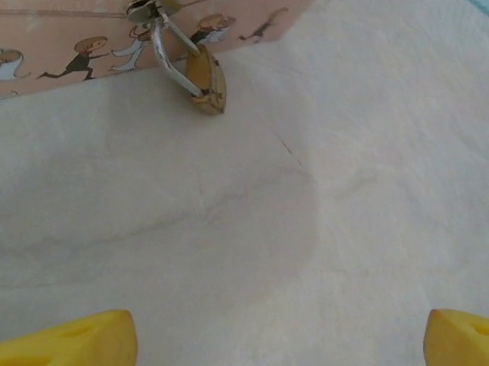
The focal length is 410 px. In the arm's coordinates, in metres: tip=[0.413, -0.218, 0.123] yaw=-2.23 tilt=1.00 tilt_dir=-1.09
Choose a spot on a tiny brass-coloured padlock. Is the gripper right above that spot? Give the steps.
Tiny brass-coloured padlock: pixel (207, 86)
Going straight down, the gripper lands at: (148, 344)
Error right in the picture ≈ 0.006 m
Error up in the picture ≈ 0.116 m
Picture right, in the arm's axes = (cos(yaw), sin(yaw)) = (cos(-2.23), sin(-2.23)) = (-0.612, -0.790)
Picture up, in the arm's axes = (-sin(yaw), cos(yaw)) = (0.790, -0.612)
Move = error right · picture right + error up · picture up = 0.006 · (-0.612, -0.790) + 0.116 · (0.790, -0.612) = (0.088, -0.076) m
Goal = tip + move = (0.413, -0.218) + (0.088, -0.076) = (0.501, -0.294) m
Length of the move = √(0.088² + (-0.076)²) = 0.116 m
Lined up (within 0.02 m)? 0.116 ≥ 0.02, so no
